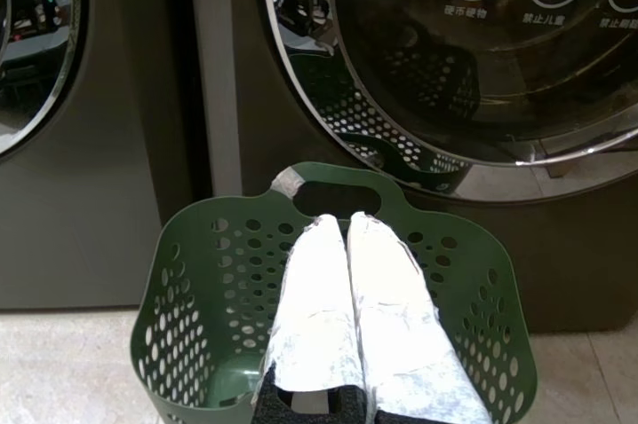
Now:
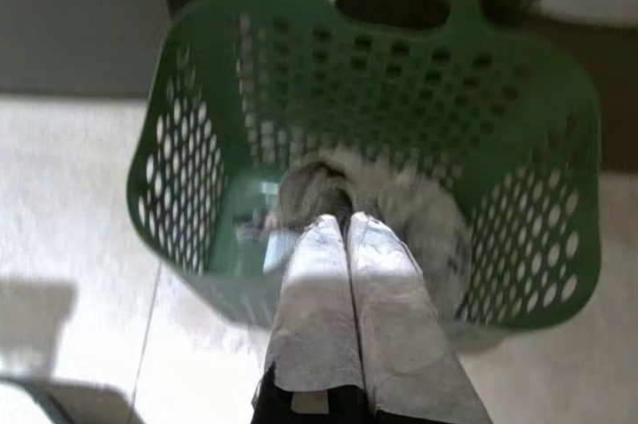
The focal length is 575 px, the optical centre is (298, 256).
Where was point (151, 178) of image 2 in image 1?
[149, 345]
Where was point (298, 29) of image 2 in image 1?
[266, 226]
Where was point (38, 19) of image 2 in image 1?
[54, 241]
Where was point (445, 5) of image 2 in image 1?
[376, 195]
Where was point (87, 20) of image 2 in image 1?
[94, 240]
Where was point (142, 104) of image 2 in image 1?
[136, 311]
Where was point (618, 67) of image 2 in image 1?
[525, 237]
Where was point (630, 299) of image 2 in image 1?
out of view
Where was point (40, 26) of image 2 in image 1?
[54, 247]
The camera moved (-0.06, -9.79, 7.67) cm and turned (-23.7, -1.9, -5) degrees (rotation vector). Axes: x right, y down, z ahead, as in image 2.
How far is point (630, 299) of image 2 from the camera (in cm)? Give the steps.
Match in image 1: out of view, so can't triangulate
Depth ≈ 77.2 cm
